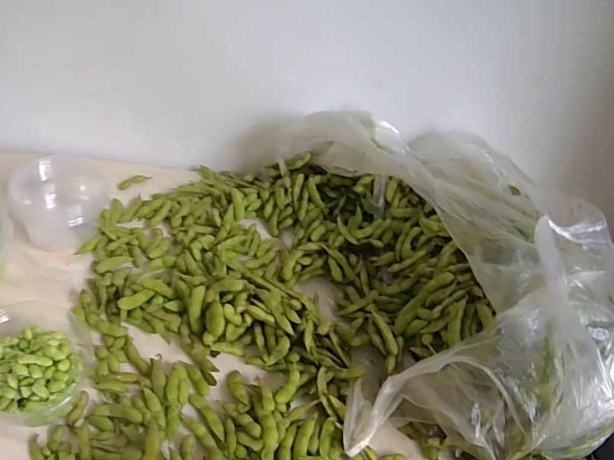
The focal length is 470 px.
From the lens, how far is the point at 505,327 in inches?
13.87

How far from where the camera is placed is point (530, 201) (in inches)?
23.72

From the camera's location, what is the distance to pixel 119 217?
0.546 m

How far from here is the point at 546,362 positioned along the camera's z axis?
0.346 meters

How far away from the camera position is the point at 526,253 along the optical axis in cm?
45.0

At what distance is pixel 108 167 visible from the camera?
2.089ft

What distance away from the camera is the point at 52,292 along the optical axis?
0.447 metres

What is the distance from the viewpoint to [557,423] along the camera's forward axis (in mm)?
345

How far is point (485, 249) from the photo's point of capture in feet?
1.646
